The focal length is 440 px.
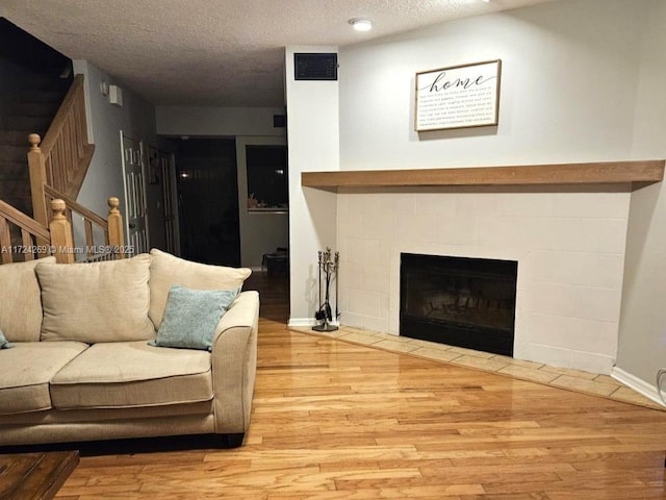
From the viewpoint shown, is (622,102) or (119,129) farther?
(119,129)

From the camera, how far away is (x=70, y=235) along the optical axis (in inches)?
130

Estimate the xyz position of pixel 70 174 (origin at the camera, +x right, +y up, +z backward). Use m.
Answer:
(-2.44, 0.70, -4.05)

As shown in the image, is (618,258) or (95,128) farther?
(95,128)

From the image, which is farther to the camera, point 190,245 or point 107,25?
point 190,245

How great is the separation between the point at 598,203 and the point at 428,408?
5.93ft

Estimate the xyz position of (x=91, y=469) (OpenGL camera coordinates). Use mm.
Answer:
(-1135, -1028, -2045)

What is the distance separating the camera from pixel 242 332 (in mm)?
2131

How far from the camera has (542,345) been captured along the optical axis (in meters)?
3.26

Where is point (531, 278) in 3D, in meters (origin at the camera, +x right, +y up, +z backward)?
(1.48, -0.21, -3.26)

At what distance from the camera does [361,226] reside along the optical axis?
405 cm

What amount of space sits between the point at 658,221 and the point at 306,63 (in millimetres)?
2939

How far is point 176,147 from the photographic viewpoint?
7.75 m

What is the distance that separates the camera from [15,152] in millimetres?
4398

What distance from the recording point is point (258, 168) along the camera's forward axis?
7.14 m

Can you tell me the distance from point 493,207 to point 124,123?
4418mm

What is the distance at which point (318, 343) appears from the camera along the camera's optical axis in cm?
379

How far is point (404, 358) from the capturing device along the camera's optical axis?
3.39m

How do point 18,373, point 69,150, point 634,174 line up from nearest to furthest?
point 18,373, point 634,174, point 69,150

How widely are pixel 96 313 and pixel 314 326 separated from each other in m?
2.05

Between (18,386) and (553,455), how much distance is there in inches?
99.8

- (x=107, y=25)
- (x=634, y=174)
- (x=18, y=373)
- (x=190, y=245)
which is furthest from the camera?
(x=190, y=245)

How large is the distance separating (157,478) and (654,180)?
3.17 m
